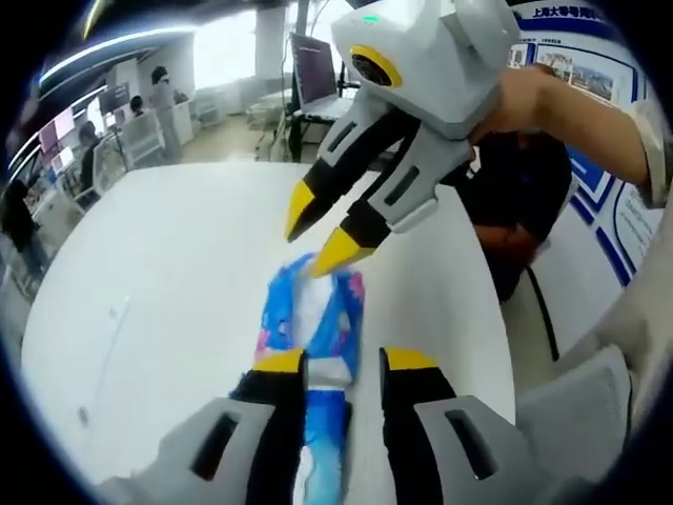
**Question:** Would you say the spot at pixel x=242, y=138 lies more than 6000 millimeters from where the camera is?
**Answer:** no

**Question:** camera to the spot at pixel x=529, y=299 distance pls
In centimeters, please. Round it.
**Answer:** 119 centimeters

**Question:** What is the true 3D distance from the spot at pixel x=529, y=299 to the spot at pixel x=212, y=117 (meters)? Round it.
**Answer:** 5.34 meters

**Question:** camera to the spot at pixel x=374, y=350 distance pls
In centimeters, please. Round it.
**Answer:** 23 centimeters

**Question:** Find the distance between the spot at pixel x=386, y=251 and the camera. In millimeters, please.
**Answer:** 334 millimeters

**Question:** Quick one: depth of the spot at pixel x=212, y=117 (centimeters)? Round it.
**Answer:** 322 centimeters

